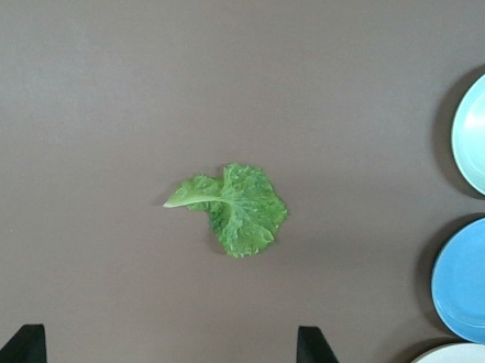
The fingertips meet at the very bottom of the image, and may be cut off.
**on the wrist cam picture how far up or down is the leaf from where the fingers aim**
up 0.3 cm

**side-to-side offset of the leaf from fingertips**
right 7.2 cm

**What distance is the leaf from the camera at?**
60.2 cm

